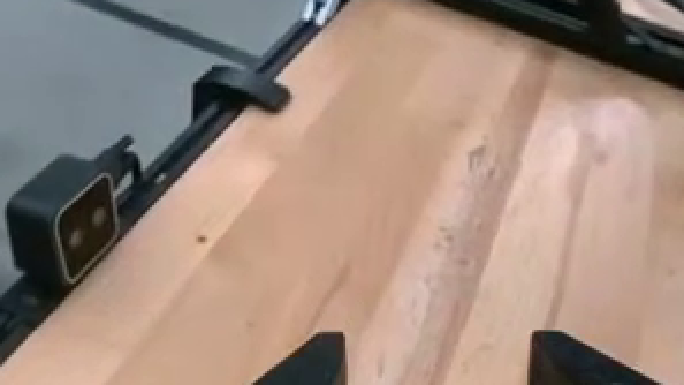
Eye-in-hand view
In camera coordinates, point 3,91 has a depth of 186.6 cm.
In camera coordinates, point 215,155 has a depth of 46.6 cm.
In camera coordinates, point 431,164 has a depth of 49.7 cm.
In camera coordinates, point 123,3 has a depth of 228.9 cm.
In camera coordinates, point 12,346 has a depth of 33.7 cm.
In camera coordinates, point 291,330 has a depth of 37.1 cm.
